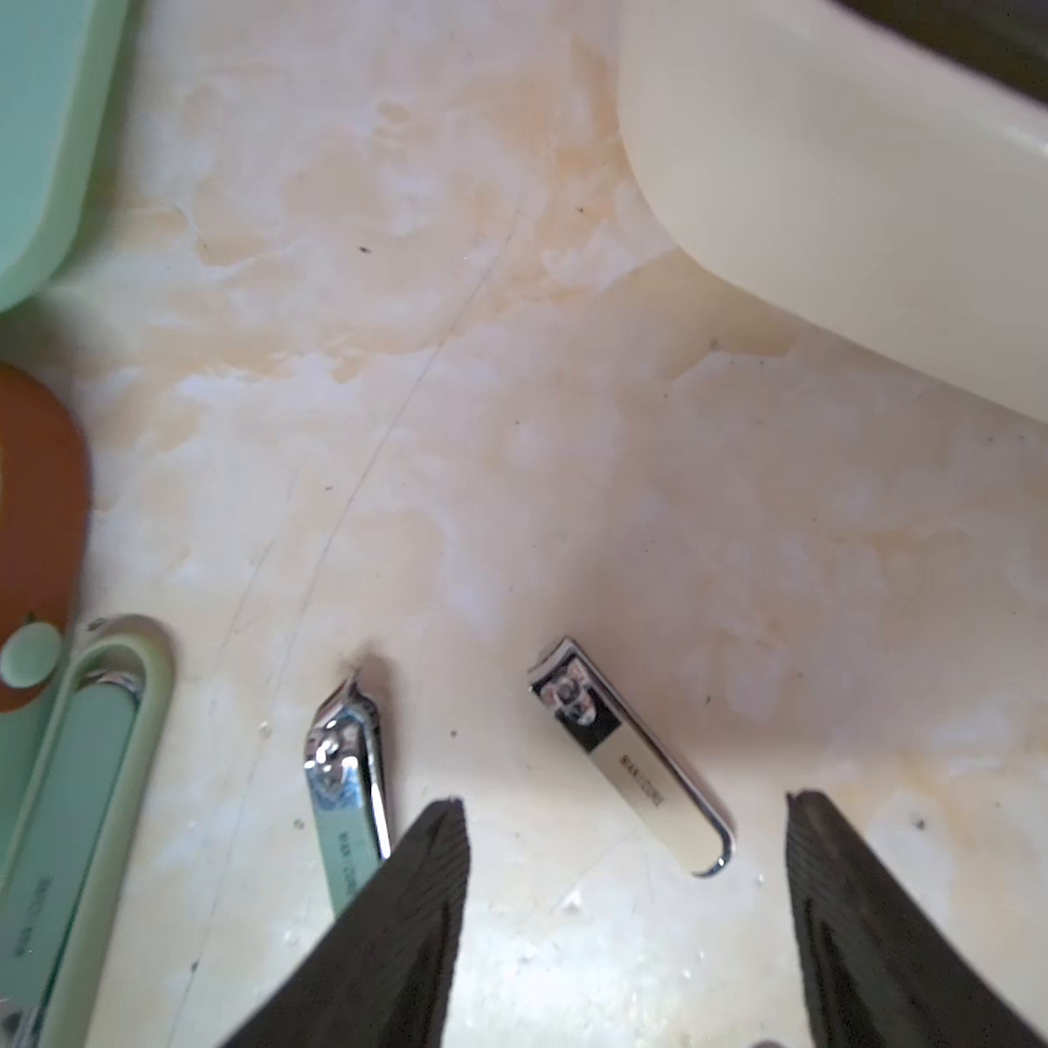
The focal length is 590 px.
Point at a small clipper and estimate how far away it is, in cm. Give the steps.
Pixel: (575, 692)
Edges: (545, 656), (722, 866)
Size in the image = sqrt((722 - 545)^2 + (866 - 656)^2) = 275 px
True size: about 5.9 cm
Distance = focal length * true size / size in the image = 590 * 5.9 / 275 = 12.7 cm
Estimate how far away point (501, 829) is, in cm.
13.0
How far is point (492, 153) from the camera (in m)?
0.137
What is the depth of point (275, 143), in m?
0.135
